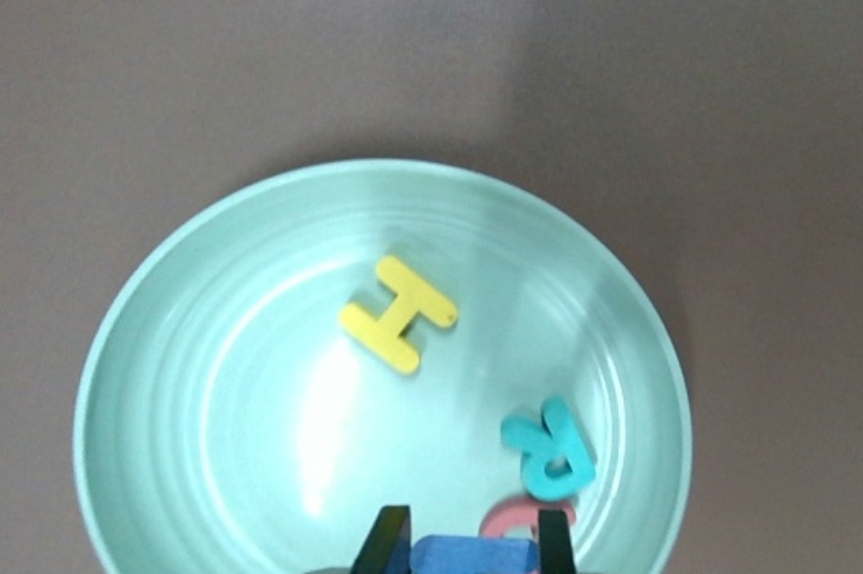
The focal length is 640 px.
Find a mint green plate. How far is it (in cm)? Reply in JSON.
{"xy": [246, 438], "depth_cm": 22.6}
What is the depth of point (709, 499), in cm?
24.9
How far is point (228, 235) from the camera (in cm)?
19.6
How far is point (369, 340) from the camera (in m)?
0.213
